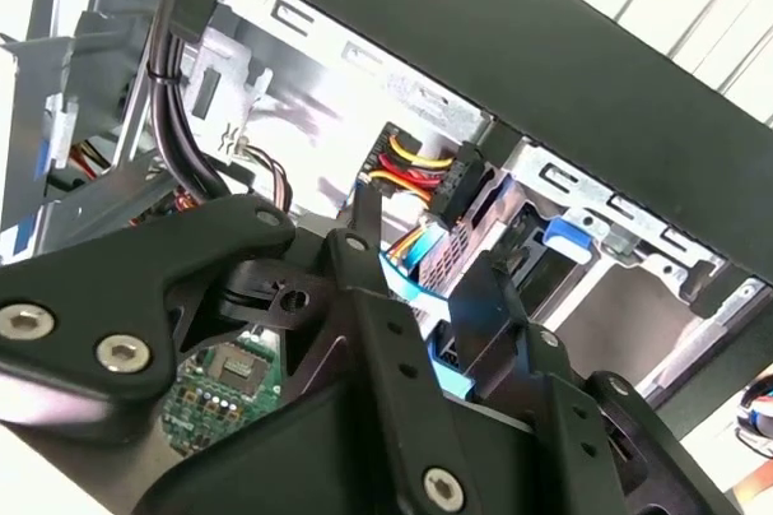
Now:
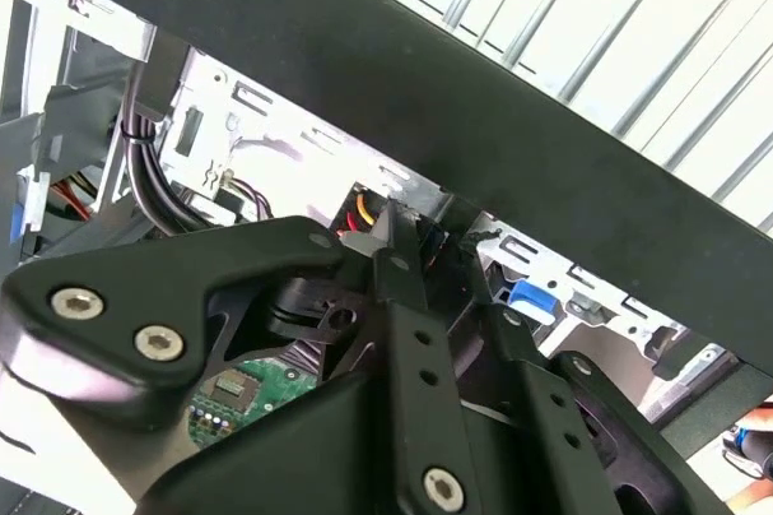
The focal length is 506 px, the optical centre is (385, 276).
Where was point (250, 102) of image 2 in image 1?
[290, 21]
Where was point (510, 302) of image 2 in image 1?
[545, 240]
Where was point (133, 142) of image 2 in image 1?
[159, 81]
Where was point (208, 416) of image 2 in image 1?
[215, 399]
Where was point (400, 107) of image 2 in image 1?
[445, 22]
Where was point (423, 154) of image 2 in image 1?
[466, 73]
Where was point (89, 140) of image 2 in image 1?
[101, 109]
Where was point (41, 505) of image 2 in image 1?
hidden
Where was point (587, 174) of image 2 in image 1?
[632, 92]
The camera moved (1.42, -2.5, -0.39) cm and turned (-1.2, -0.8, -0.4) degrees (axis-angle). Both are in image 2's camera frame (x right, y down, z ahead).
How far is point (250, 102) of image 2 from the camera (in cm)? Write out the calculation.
Same point in image 1: (290, 21)
Lens distortion: small
With the camera's turn undone = (290, 21) rotated by (1.2, 0.8, 0.4) degrees = (298, 8)
Shift in y = 8 - 102 = -94 px
Pixels from centre = 8 - 276 = -268 px
Depth = (focal length * move down - pixels from centre * move ahead) / shift = (506 * (-2.5) - (-268) * (-0.39)) / (-94) = (-1265 - 104.52) / (-94) = -1369.52 / (-94) = 14.6 cm
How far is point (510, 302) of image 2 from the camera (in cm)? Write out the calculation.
Same point in image 1: (545, 240)
Lens distortion: small
With the camera's turn undone = (545, 240) rotated by (1.2, 0.8, 0.4) degrees = (553, 230)
Shift in y = 230 - 302 = -72 px
Pixels from centre = 230 - 276 = -46 px
Depth = (focal length * move down - pixels from centre * move ahead) / shift = (506 * (-2.5) - (-46) * (-0.39)) / (-72) = (-1265 - 17.94) / (-72) = -1282.94 / (-72) = 17.8 cm
